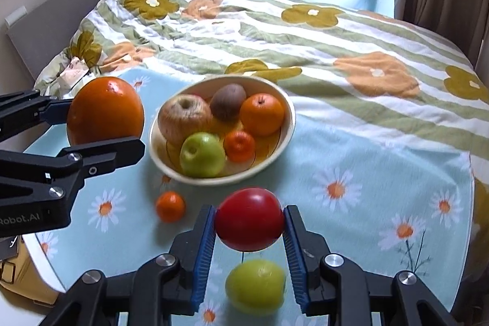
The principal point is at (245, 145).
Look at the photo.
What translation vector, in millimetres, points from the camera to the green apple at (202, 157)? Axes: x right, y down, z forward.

(-49, 8, 269)

